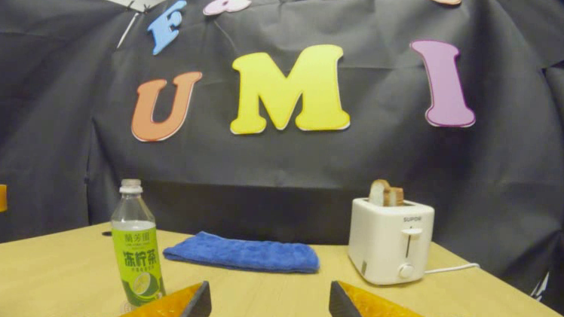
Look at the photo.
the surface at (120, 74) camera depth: 0.877 m.
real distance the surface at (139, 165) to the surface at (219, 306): 0.684 m.
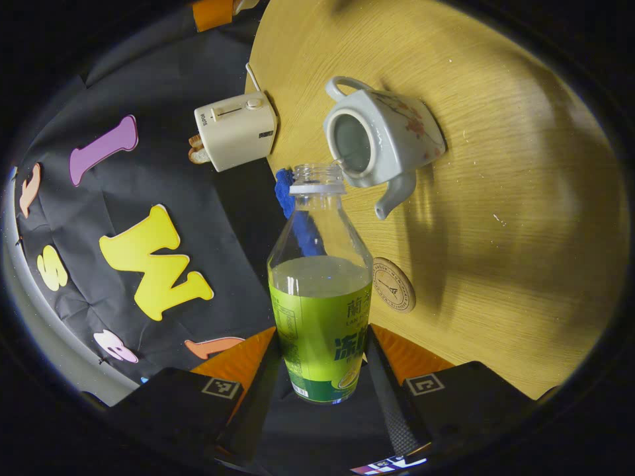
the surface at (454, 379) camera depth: 0.054 m.
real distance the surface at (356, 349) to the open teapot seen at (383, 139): 0.136 m.
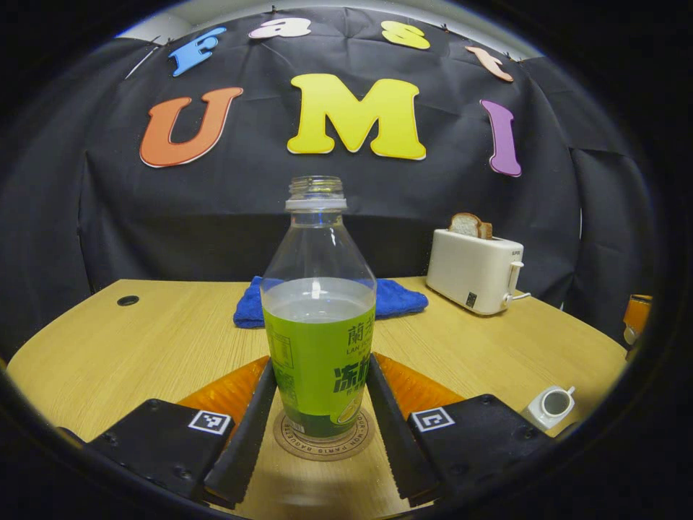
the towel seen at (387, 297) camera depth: 0.402 m.
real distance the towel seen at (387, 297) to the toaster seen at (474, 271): 0.179 m.
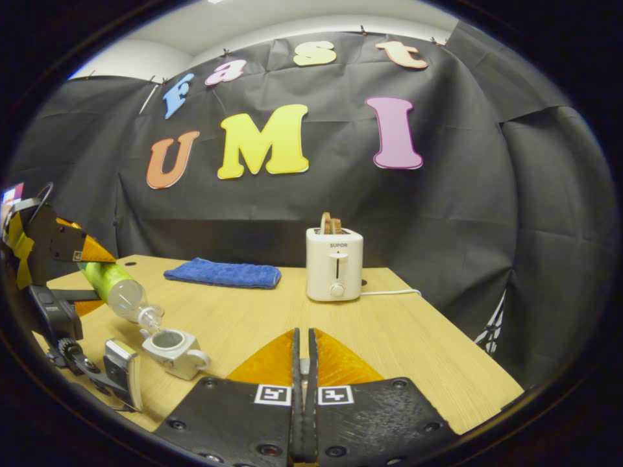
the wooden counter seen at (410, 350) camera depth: 0.234 m.
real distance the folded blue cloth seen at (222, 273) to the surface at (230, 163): 0.451 m.
